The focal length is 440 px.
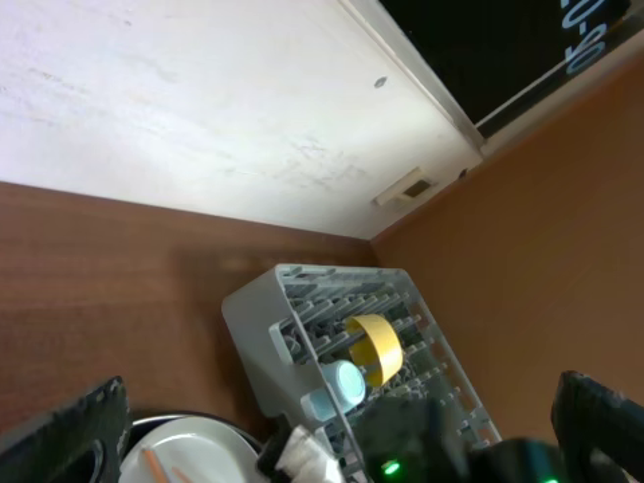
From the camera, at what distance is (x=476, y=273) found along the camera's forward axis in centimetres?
102.7

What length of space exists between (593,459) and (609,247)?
0.97 meters

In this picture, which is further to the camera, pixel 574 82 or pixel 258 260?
pixel 574 82

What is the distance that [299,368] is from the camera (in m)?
0.53

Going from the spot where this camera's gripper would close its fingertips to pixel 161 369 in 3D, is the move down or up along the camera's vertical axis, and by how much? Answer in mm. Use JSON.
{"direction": "down", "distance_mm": 106}

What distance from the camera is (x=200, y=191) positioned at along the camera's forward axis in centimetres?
64.1

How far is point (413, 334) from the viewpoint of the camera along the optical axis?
0.91 meters

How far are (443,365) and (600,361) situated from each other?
12.57 inches

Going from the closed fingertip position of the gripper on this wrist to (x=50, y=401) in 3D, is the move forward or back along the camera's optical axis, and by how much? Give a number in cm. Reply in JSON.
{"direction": "forward", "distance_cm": 28.6}

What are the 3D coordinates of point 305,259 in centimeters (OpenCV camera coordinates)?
(-3.2, 3.6, 87.0)

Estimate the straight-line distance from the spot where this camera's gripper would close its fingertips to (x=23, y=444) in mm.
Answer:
56

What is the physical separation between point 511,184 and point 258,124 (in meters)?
0.70

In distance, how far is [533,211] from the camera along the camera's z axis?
3.209 ft

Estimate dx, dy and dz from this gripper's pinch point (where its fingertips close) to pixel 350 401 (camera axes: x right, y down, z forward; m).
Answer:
(0.032, 0.163, 0.437)

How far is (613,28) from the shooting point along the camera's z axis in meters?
0.84

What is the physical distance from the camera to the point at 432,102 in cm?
70.1

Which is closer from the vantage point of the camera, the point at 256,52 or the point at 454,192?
the point at 256,52

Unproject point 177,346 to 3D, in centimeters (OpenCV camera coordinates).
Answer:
(-16.7, 12.3, 51.5)

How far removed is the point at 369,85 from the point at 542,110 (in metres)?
0.62

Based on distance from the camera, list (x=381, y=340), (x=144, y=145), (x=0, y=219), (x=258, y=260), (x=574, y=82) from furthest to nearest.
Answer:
1. (x=574, y=82)
2. (x=258, y=260)
3. (x=381, y=340)
4. (x=144, y=145)
5. (x=0, y=219)

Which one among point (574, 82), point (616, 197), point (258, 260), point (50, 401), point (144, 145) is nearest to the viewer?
point (50, 401)

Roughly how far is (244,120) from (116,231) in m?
0.21

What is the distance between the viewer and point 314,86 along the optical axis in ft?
1.80

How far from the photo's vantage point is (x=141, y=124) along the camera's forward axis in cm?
48.4

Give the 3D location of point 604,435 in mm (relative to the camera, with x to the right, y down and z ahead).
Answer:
(50, 35, 74)

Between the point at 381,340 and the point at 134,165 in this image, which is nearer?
the point at 134,165

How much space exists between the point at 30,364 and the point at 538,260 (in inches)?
36.80
